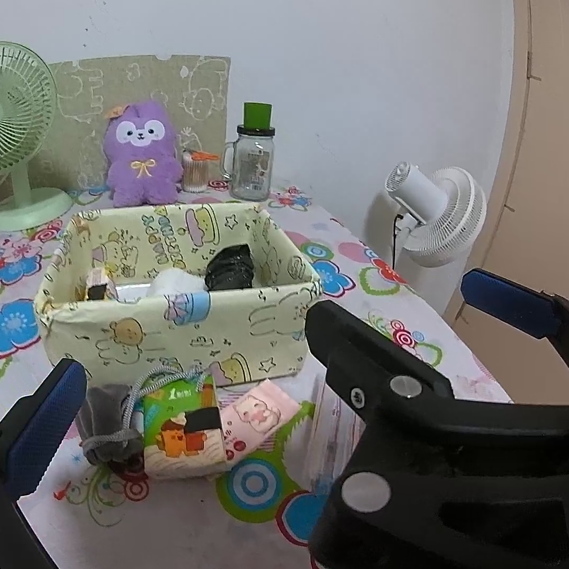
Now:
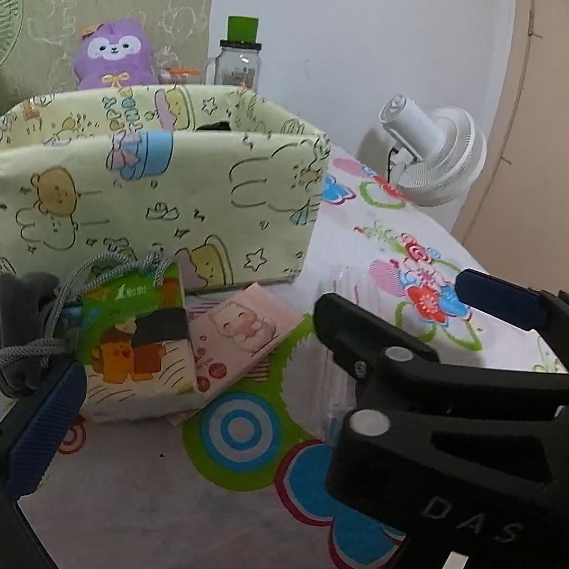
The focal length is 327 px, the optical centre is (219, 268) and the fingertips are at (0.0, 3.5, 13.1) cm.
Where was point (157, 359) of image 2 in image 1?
[201, 442]
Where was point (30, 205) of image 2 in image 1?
[108, 338]
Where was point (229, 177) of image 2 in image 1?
[249, 319]
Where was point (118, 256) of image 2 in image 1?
[169, 369]
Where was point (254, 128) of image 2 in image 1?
[267, 258]
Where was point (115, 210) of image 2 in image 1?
[169, 342]
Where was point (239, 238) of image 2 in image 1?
[255, 353]
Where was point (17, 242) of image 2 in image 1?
[95, 359]
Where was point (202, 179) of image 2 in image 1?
[230, 321]
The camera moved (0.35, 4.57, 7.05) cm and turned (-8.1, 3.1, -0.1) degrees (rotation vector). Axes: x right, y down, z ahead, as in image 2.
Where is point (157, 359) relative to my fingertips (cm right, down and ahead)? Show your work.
In image 1: (201, 442)
Lens distortion: noticeable, but triangulation still works here
Corrected for the turn = (201, 442) rotated by (8.1, -3.1, 0.1) degrees = (185, 387)
Disparity in x = 185 − 157 = 28 px
Pixels from centre = 185 − 219 = -34 px
Depth = (focal length × move right − pixels from centre × move ahead) ÷ disparity = (327 × 0.35 − (-34) × 7.05) ÷ 28 = (114.45 − (-239.7)) ÷ 28 = 354.15 ÷ 28 = 12.6 cm
Right of the camera = (x − centre x) × depth ÷ focal length = (157 − 219) × 12.6 ÷ 327 = -2.4 cm
Down from the camera = (y − centre y) × depth ÷ focal length = (359 − 268) × 12.6 ÷ 327 = 3.5 cm
From the fingertips = (right, down, depth) − fingertips = (-2.4, 3.5, 12.6) − (0.0, 3.5, 13.1) = (-2.4, 0.0, -0.5) cm
Between the fingers? maybe
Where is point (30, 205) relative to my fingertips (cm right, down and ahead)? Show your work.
In image 1: (108, 338)
Lens distortion: too large to triangulate
Depth by eye ≈ 12.9 cm
Right of the camera ≈ -8.6 cm
Down from the camera ≈ -2.9 cm
From the fingertips = (right, down, depth) − fingertips = (-8.6, -2.9, 12.9) − (0.0, 3.5, 13.1) = (-8.6, -6.4, -0.2) cm
Between the fingers? no
